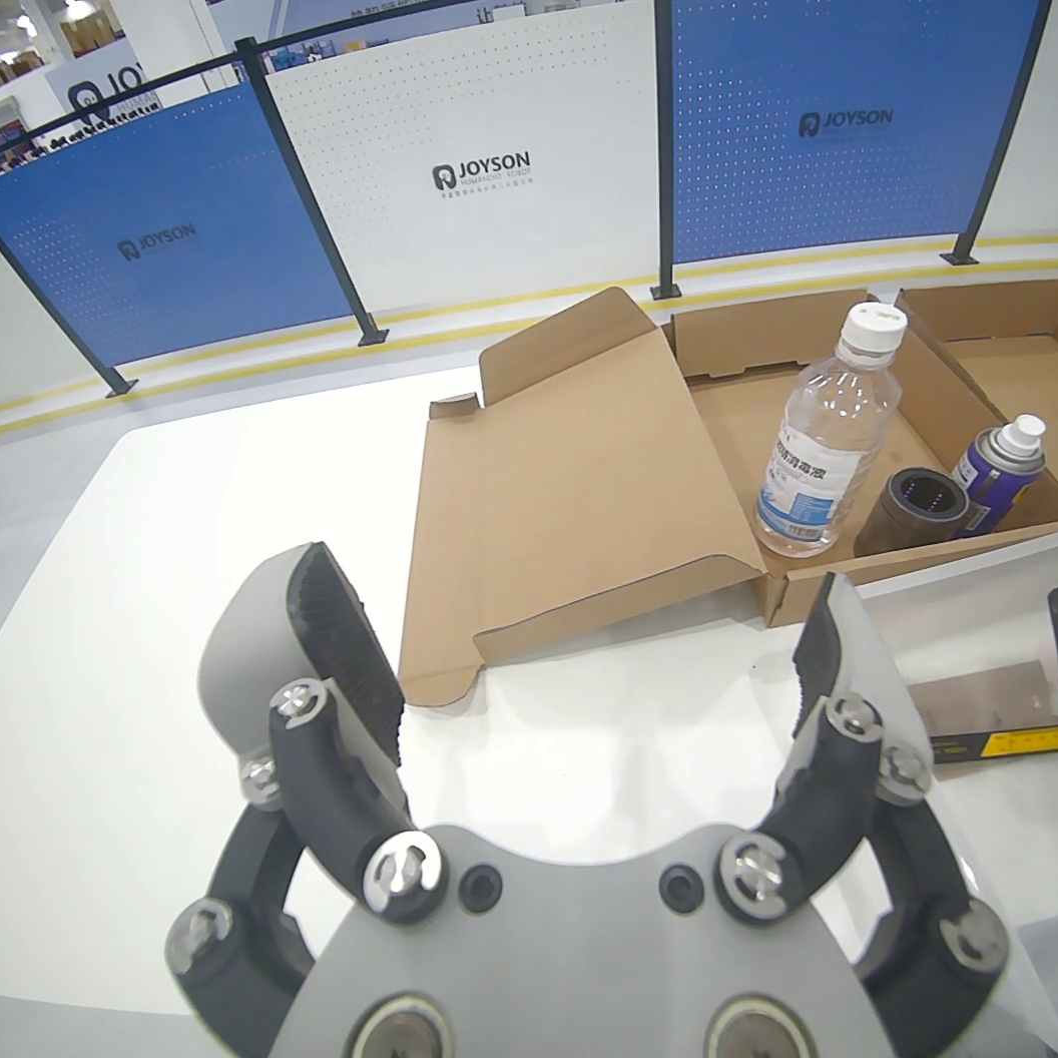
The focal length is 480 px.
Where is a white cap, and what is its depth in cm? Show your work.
Position in the image: (875, 329)
Endpoints: (862, 363), (882, 302)
Span in pixels = √((882 − 862)² + (363 − 302)²) = 64 px
Actual span ≈ 3.2 cm
Distance = focal length × actual span ÷ span in pixels = 480 × 3.2 ÷ 64 = 24.0 cm
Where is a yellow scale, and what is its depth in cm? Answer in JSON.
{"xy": [1011, 743], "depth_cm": 27.2}
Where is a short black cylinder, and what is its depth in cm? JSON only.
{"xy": [917, 513], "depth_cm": 30.2}
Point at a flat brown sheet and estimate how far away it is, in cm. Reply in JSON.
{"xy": [982, 698], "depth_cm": 29.5}
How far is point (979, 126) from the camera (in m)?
1.785
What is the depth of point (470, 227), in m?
2.065
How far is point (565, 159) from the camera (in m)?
1.890
